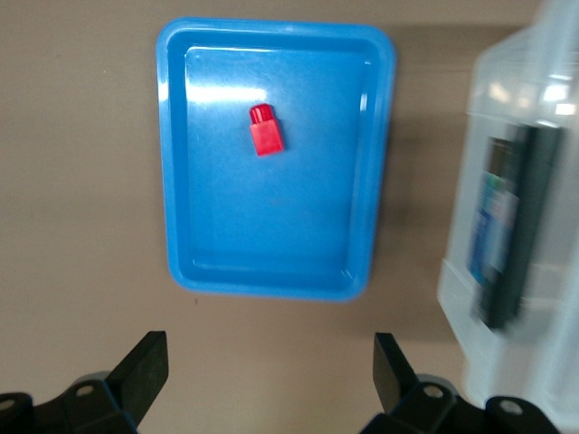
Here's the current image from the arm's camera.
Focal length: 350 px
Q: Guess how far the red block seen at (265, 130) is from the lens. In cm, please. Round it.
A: Approx. 41 cm.
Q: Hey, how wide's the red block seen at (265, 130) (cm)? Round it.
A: Approx. 3 cm.
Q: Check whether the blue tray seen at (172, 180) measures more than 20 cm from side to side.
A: Yes.
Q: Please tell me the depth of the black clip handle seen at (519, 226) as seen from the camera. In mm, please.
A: Approx. 274 mm.
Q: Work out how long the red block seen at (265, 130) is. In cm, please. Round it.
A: Approx. 6 cm.
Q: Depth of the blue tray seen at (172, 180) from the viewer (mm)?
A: Approx. 435 mm.
